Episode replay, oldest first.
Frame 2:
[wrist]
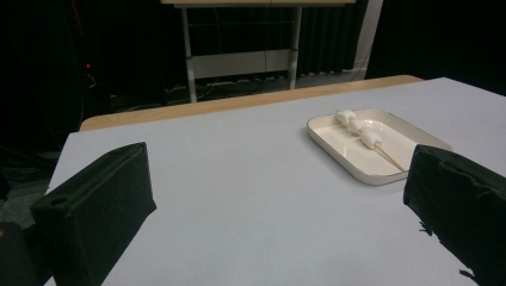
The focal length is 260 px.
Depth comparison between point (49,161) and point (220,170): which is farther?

point (49,161)

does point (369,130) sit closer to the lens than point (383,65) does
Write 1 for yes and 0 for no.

1

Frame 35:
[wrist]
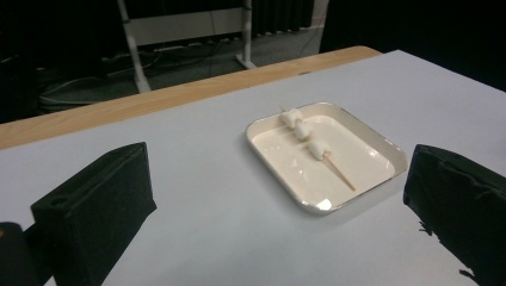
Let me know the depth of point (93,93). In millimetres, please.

about 1601 millimetres

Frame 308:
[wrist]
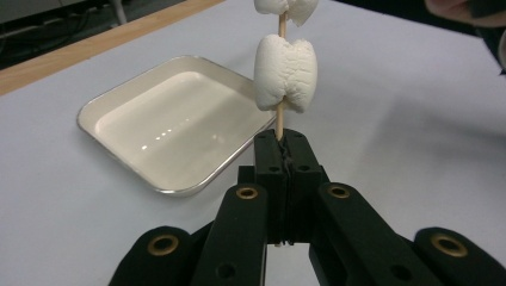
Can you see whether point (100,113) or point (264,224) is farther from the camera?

point (100,113)

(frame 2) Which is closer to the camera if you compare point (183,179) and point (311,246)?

point (311,246)

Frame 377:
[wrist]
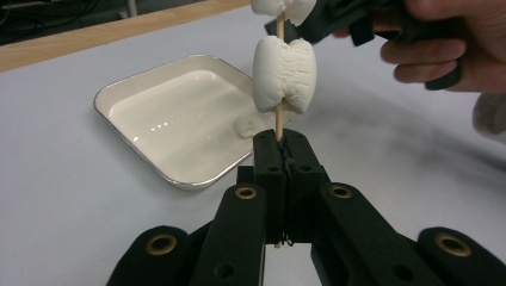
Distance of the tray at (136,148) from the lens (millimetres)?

about 204 millimetres

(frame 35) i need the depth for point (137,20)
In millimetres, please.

about 1481 millimetres

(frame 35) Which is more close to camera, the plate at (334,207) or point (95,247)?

point (95,247)

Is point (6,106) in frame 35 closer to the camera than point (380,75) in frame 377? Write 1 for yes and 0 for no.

0

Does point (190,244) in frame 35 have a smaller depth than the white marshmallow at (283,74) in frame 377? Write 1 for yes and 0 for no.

0

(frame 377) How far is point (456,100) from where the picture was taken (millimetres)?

about 364 millimetres

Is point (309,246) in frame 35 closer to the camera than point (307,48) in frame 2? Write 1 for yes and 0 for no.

1

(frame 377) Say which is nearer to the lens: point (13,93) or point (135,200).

point (135,200)

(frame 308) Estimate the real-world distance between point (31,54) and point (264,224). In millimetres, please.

about 2002 millimetres

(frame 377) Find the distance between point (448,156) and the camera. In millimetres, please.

about 281 millimetres

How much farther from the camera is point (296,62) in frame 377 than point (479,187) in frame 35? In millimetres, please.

40 millimetres

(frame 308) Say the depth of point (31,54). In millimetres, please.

about 1495 millimetres

